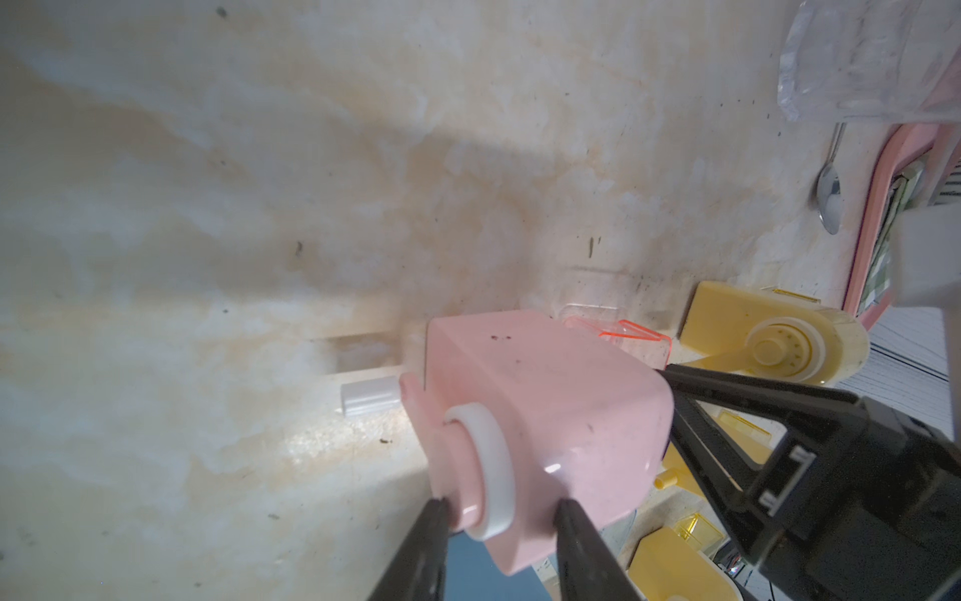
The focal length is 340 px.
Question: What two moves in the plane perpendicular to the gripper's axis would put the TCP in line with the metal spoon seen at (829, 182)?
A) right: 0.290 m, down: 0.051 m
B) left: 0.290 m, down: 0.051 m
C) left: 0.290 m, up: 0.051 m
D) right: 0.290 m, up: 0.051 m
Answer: D)

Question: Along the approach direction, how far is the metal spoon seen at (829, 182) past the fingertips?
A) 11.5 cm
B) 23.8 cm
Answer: B)

